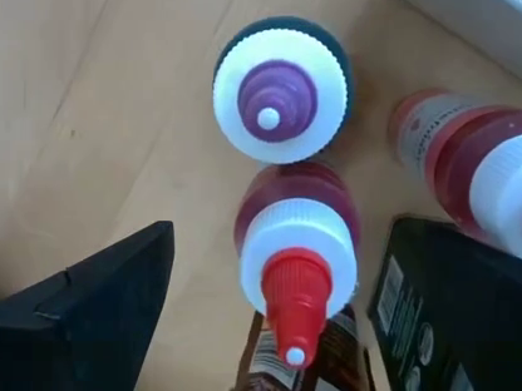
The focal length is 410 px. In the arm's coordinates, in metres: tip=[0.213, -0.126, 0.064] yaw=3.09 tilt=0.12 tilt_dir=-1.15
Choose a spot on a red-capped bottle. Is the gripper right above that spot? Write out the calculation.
Red-capped bottle: pixel (294, 258)
Spot straight below the gripper: (294, 240)
Error right in the image ≈ -0.001 m
Error up in the image ≈ 0.005 m (as if seen from straight overhead; perspective puts the point's pixel below the landing spot)
Image right, in the arm's axes = (cos(yaw), sin(yaw)) = (cos(3.09), sin(3.09)) = (-0.999, 0.052)
Image up, in the arm's axes = (-sin(yaw), cos(yaw)) = (-0.052, -0.999)
Move = error right × image right + error up × image up = -0.001 × (-0.999, 0.052) + 0.005 × (-0.052, -0.999) = (0.001, -0.005) m
Goal = tip + move = (0.213, -0.126) + (0.001, -0.005) = (0.214, -0.131) m
Distance to move = √(0.001² + (-0.005)²) = 0.005 m
Lined up (within 0.02 m)? 0.005 < 0.02, so yes
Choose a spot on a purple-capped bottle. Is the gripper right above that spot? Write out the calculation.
Purple-capped bottle: pixel (279, 93)
Spot straight below the gripper: (294, 240)
Error right in the image ≈ -0.004 m
Error up in the image ≈ 0.041 m
Image right, in the arm's axes = (cos(yaw), sin(yaw)) = (cos(3.09), sin(3.09)) = (-0.999, 0.052)
Image up, in the arm's axes = (-sin(yaw), cos(yaw)) = (-0.052, -0.999)
Move = error right × image right + error up × image up = -0.004 × (-0.999, 0.052) + 0.041 × (-0.052, -0.999) = (0.002, -0.041) m
Goal = tip + move = (0.213, -0.126) + (0.002, -0.041) = (0.215, -0.167) m
Distance to move = √(0.002² + (-0.041)²) = 0.041 m
Lined up (within 0.02 m)? 0.041 ≥ 0.02, so no
